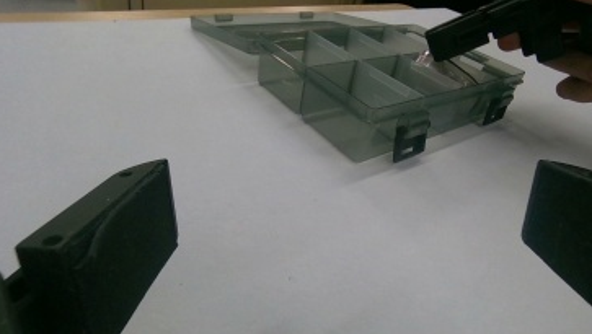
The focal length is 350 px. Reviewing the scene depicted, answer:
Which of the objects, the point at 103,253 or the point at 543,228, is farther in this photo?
the point at 543,228

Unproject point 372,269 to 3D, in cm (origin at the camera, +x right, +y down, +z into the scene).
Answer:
(3.6, 4.8, 16.3)

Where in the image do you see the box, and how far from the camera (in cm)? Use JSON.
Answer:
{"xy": [374, 93], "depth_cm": 25.6}

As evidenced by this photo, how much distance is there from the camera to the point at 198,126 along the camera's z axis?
0.779 ft

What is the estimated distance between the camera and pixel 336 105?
8.73 inches

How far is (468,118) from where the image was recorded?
0.280 m

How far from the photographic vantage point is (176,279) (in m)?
0.146

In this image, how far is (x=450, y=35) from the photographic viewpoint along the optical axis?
0.797 ft

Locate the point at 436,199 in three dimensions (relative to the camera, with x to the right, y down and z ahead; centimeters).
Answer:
(8.4, 2.0, 20.9)

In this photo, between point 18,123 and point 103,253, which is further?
point 18,123

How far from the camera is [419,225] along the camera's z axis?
189 mm

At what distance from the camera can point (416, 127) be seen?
0.221m

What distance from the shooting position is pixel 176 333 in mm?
129

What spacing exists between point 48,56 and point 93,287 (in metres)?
0.299

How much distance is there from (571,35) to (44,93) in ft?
1.230

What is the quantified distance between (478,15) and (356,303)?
21.1 cm

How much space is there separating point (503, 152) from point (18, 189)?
0.306m
